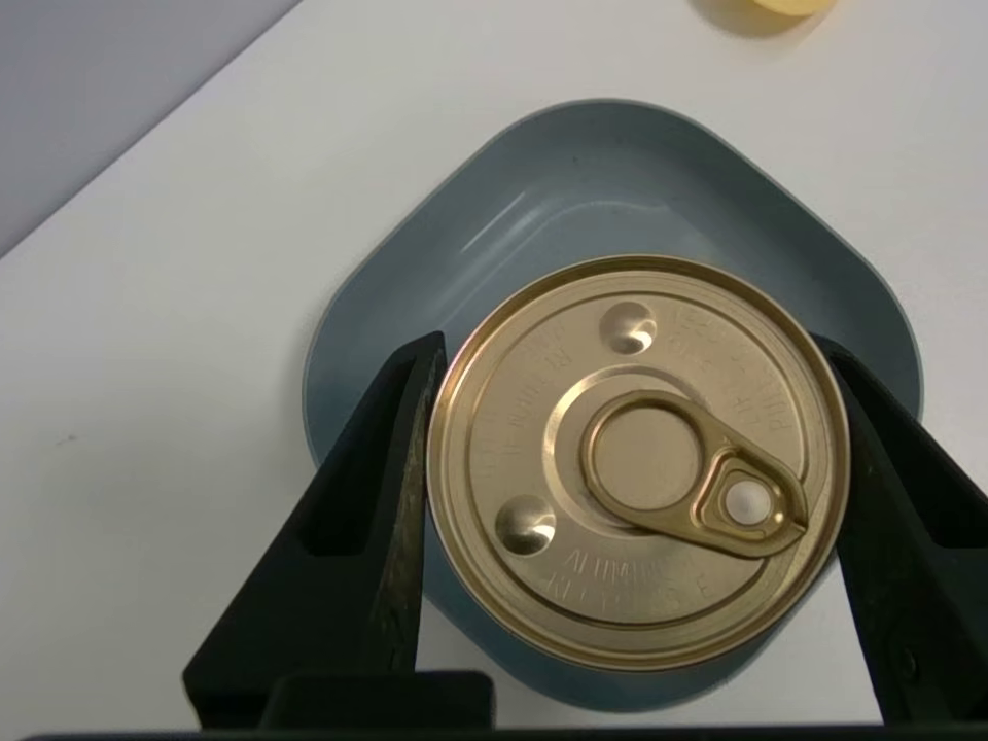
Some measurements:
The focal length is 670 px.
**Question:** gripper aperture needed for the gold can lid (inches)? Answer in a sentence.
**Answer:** That'd be about 2.5 inches.

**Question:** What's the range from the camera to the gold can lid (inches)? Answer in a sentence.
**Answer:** It's about 3.9 inches away.

